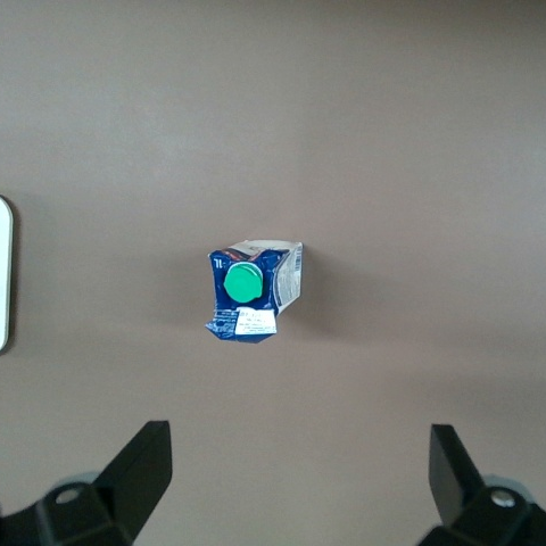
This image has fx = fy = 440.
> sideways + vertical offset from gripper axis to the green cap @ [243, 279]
You'd move 2.4 inches to the left and 1.3 inches up.
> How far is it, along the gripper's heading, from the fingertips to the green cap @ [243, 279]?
Still 8.1 inches.
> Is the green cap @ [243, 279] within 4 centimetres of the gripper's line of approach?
no
